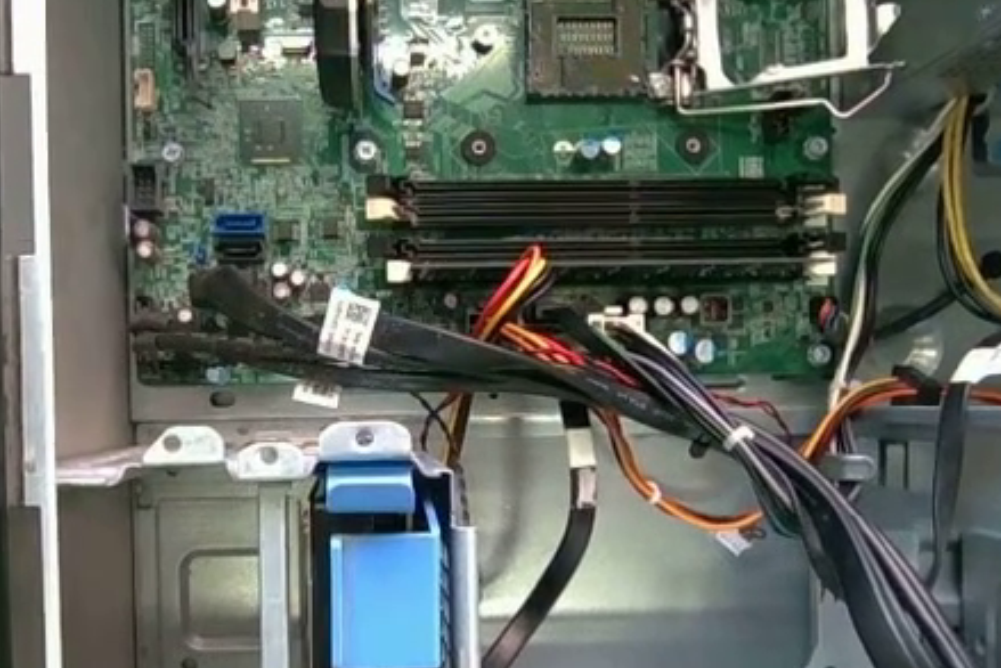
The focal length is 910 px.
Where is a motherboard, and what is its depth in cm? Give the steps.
Pixel: (402, 64)
Edge pixels: (128, 118), (831, 118)
Size in pixels = 831 - 128 = 703 px
Real size ~ 24.2 cm
Depth = focal length * real size / size in pixels = 910 * 24.2 / 703 = 31.3 cm
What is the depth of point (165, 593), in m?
0.322
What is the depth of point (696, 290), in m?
0.311
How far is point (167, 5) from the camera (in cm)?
30.7
